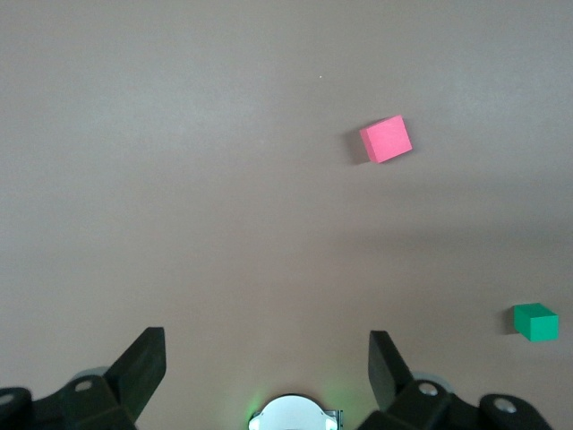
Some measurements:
The point at <112, 410> has a depth from the camera of 8.7 centimeters.
In the real scene, the point at <491, 339> and the point at <541, 353> are separated by 10.6 centimeters, point to point.
Between the point at <156, 14> and the point at <541, 353>, the one more in the foreground is the point at <156, 14>.
Judging by eye, the point at <148, 201> is 64.8 centimeters from the camera.
From the viewpoint of this photo, the point at <491, 339> is 69.2 centimeters away.
Measured point to point, the point at <87, 284> and the point at <148, 201> are 21.9 centimeters apart.
The actual distance between the point at <112, 410> and the point at <80, 175> is close to 66.4 centimeters.
The estimated depth of the point at <80, 175> from the camera is 64.0 centimeters.
